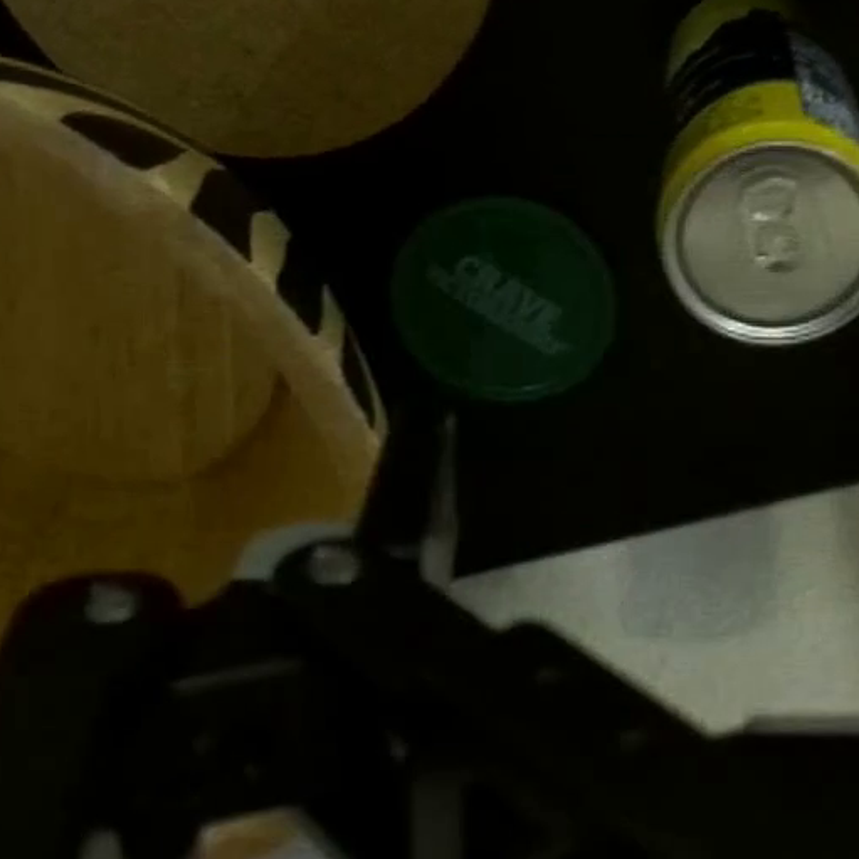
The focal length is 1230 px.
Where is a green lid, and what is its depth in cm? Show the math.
Pixel: (498, 284)
Endpoints: (392, 300), (612, 300)
Size in pixels = 612 − 392 = 220 px
Real size ≈ 8.5 cm
Distance = focal length × real size ÷ size in pixels = 1230 × 8.5 ÷ 220 = 47.5 cm
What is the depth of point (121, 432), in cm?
50.6
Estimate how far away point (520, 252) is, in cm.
46.1
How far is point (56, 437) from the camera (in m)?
0.511
